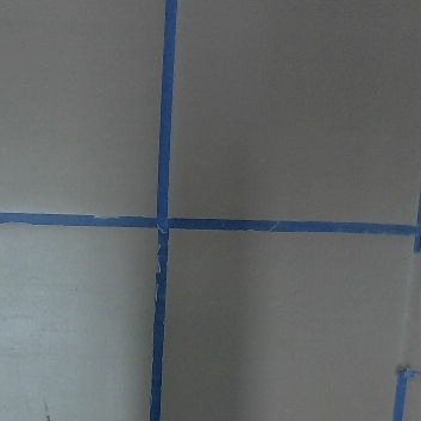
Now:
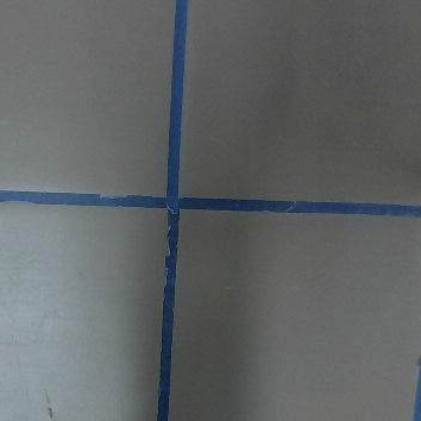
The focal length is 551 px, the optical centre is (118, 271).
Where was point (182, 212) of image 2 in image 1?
[172, 231]
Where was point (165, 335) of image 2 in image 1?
[157, 347]
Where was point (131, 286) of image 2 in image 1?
[124, 300]
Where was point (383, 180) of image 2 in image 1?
[361, 200]
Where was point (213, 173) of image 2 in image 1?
[200, 194]
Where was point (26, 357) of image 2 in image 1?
[26, 368]
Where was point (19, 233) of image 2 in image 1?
[18, 252]
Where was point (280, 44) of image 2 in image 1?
[262, 74]
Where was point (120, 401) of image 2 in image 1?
[114, 409]
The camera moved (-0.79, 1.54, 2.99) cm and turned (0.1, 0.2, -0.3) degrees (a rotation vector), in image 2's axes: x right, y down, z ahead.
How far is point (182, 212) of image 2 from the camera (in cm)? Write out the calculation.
Match in image 1: (172, 231)
Lens distortion: small
Without the rotation = (172, 231) rotated by (-0.1, -0.2, 0.3) degrees = (170, 232)
Parallax in y = 232 - 212 = 20 px
Pixels from centre = 232 - 271 = -39 px
Depth = (focal length · move down - pixels from centre · move ahead) / parallax = (551 · 1.54 - (-39) · 2.99) / 20 = (848.54 - (-116.61)) / 20 = 965.15 / 20 = 48.3 cm
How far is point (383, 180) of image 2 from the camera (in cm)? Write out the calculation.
Match in image 1: (361, 200)
Lens distortion: small
Without the rotation = (361, 200) rotated by (-0.1, -0.2, 0.3) degrees = (359, 202)
Parallax in x = 359 - 383 = -24 px
Pixels from centre = 359 - 118 = 241 px
Depth = (focal length · move right - pixels from centre · move ahead) / parallax = (551 · (-0.79) - 241 · 2.99) / (-24) = (-435.29 - 720.59) / (-24) = -1155.88 / (-24) = 48.2 cm
